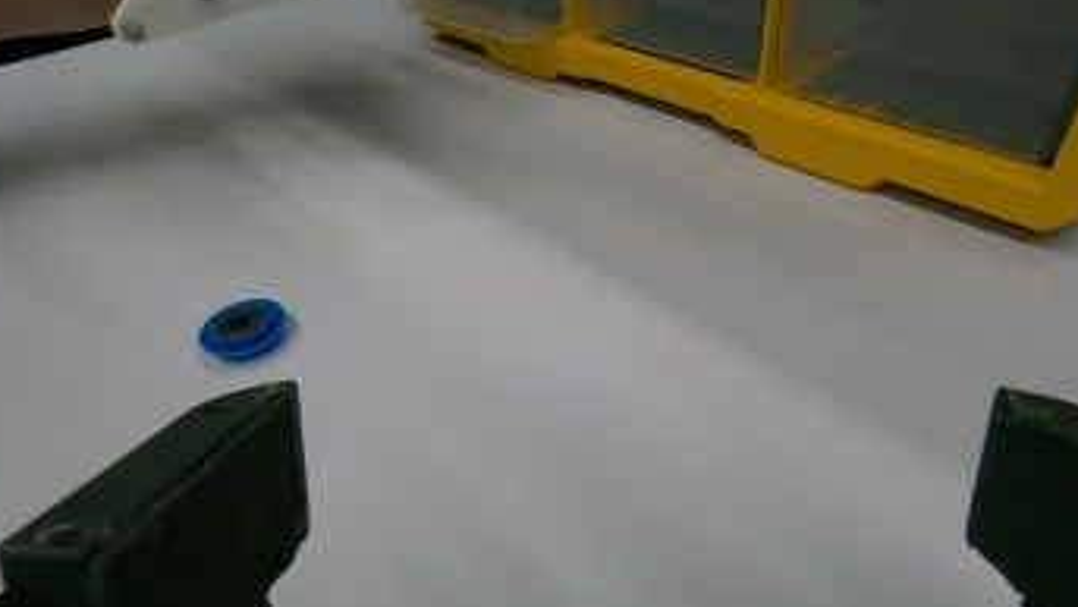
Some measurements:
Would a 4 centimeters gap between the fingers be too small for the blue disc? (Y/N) N.
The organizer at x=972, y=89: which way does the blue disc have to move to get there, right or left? Right.
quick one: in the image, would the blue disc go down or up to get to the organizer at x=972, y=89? Up.
